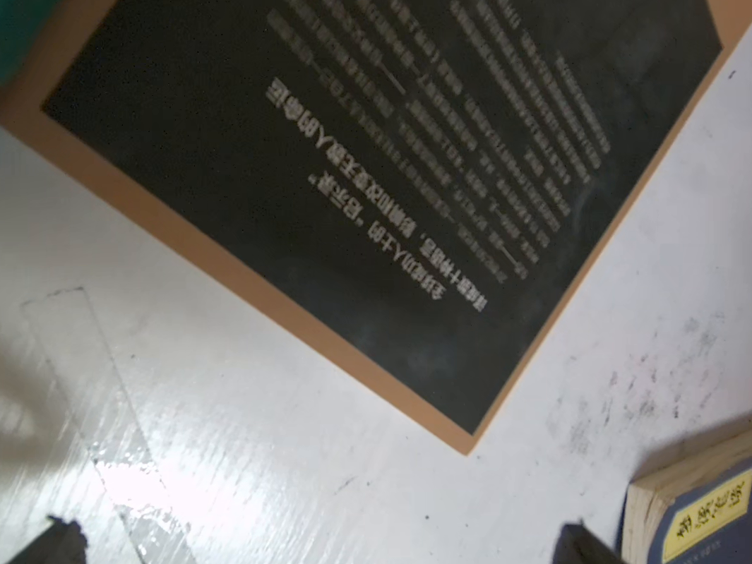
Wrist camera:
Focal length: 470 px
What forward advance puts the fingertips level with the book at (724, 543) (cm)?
11.2 centimeters.
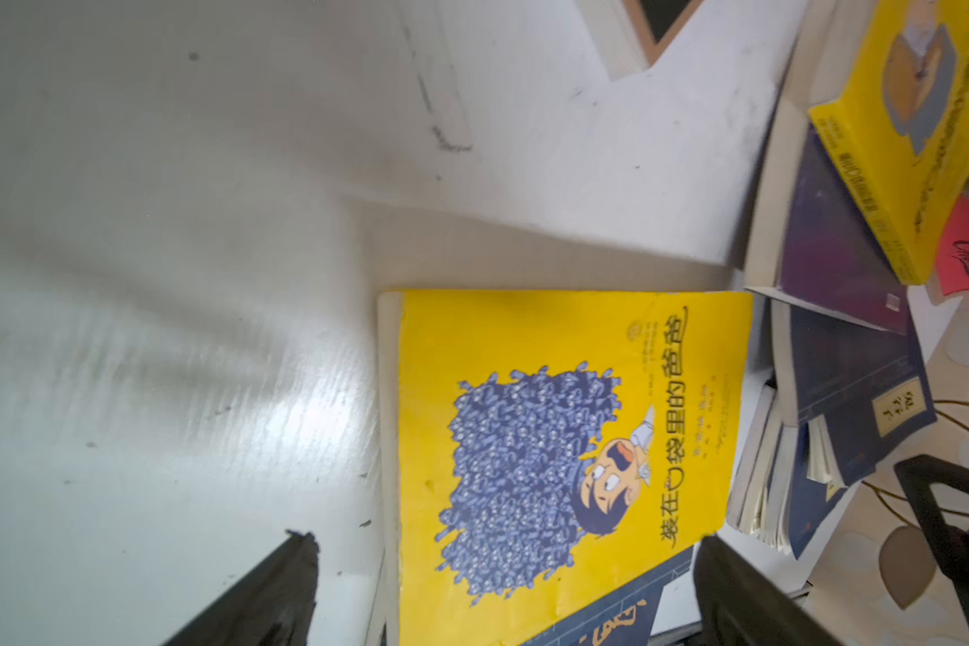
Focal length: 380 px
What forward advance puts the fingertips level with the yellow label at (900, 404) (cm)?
21.9 centimeters.
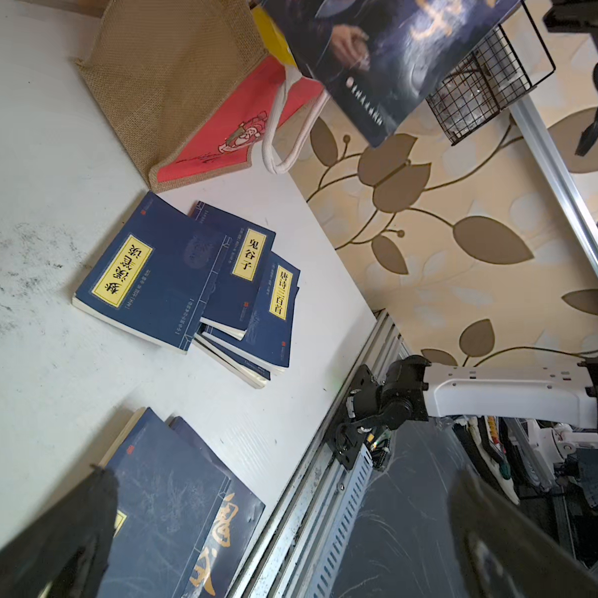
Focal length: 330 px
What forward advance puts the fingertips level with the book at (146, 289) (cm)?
28.8 centimeters.
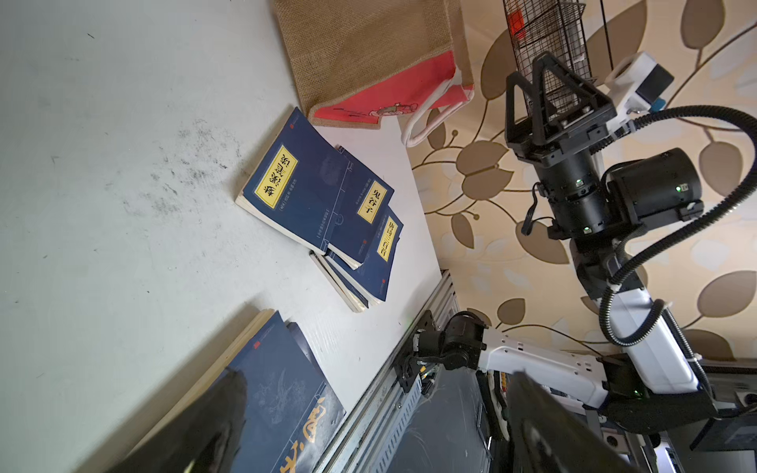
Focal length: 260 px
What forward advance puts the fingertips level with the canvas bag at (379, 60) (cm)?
36.1 centimeters.
